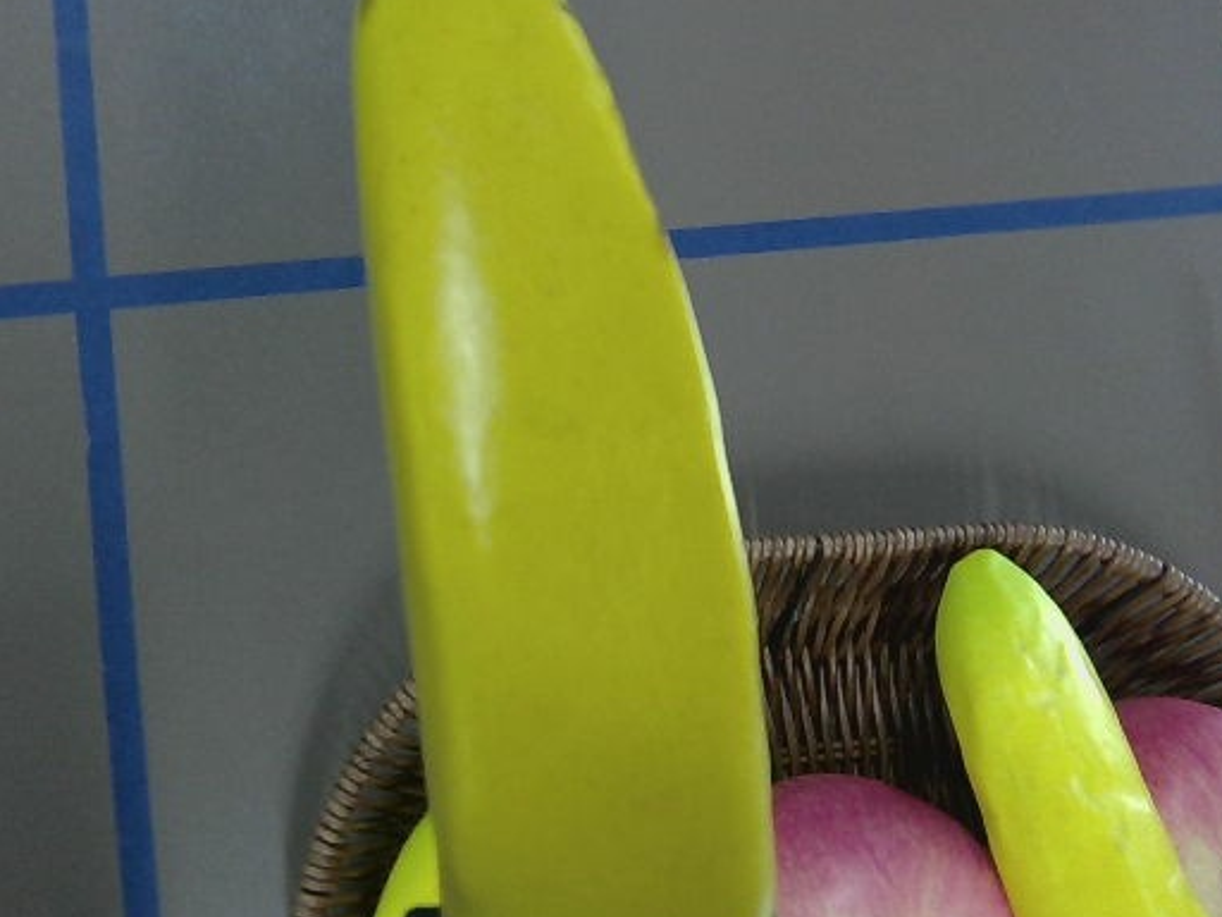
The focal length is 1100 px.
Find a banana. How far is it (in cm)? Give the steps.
Pixel: (1077, 837)
Edges: (980, 801), (1123, 735)
Apparent size = sqrt((1123 - 980)^2 + (801 - 735)^2) = 157 px
Real size: about 3.7 cm
Depth = focal length * real size / apparent size = 1100 * 3.7 / 157 = 25.9 cm
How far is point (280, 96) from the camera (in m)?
0.35
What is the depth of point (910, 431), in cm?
36.5
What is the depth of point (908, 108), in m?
0.38
